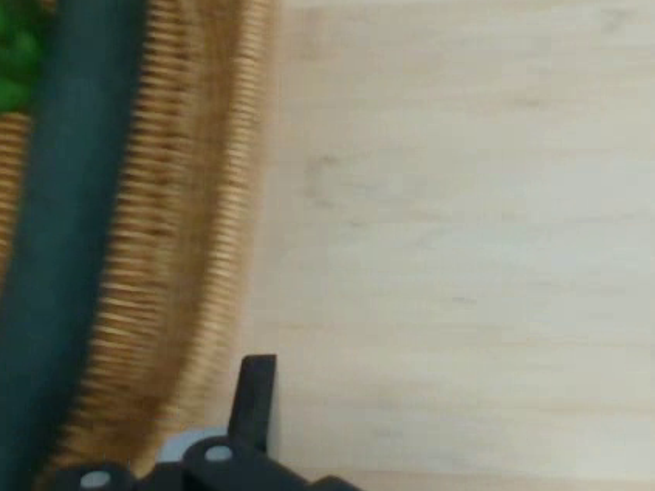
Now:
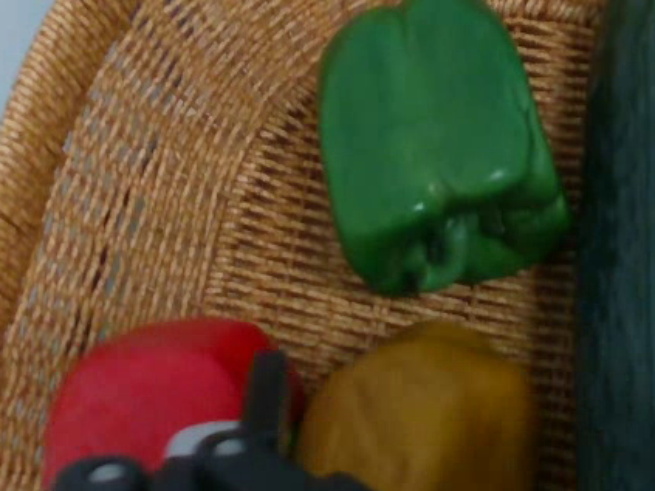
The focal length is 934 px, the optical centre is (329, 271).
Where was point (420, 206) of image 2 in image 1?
out of view
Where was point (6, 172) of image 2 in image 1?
out of view
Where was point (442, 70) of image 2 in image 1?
out of view
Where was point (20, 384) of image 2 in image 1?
out of view
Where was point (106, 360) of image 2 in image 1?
out of view
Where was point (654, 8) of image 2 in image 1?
out of view
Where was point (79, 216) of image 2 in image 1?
out of view
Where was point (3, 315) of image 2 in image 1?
out of view
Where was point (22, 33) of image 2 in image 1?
out of view
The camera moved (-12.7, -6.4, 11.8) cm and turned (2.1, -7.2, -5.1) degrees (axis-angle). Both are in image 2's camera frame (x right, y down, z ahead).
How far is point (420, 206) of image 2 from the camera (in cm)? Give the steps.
Same point in image 1: out of view, so can't triangulate
Depth ≈ 24.6 cm
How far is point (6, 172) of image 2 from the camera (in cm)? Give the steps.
Same point in image 1: out of view, so can't triangulate
Depth ≈ 26.4 cm
